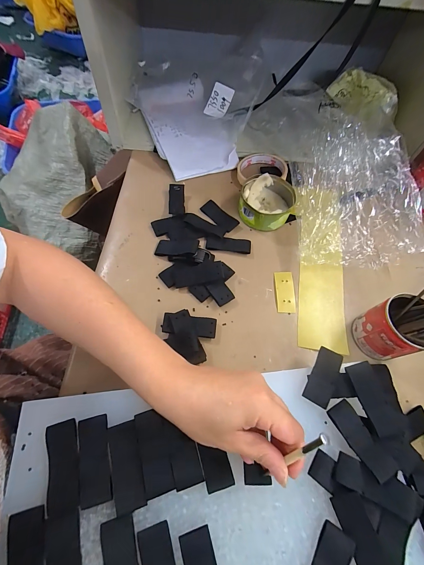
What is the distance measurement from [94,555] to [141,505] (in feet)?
0.153

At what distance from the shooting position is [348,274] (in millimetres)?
392

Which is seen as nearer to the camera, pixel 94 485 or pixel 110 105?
pixel 94 485

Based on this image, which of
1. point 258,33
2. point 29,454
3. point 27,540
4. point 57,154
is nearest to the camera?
point 27,540

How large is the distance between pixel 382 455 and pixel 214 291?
239 millimetres

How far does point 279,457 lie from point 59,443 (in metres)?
0.194

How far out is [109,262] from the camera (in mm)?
363

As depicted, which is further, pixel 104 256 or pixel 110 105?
pixel 110 105

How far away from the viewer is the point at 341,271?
0.387 m

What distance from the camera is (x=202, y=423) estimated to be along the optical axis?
19.6 centimetres

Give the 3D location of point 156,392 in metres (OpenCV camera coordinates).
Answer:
(-0.045, 0.089, 0.207)

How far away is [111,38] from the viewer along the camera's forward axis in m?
0.456

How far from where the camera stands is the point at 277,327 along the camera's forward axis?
341mm

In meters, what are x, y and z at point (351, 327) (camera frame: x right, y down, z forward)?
(0.189, 0.061, 0.347)

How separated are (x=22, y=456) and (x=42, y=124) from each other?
98.1 cm

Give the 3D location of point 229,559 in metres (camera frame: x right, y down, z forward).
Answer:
(0.015, 0.226, 0.209)

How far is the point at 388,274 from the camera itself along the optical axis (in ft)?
1.297

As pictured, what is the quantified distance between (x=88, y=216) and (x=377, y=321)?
2.027 ft

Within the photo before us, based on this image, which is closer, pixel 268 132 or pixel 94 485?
pixel 94 485

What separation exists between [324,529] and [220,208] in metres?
0.401

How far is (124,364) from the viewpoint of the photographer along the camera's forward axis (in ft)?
0.712

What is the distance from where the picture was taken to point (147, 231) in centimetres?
39.1

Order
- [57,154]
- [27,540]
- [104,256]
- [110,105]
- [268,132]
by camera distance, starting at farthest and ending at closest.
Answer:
[57,154], [268,132], [110,105], [104,256], [27,540]
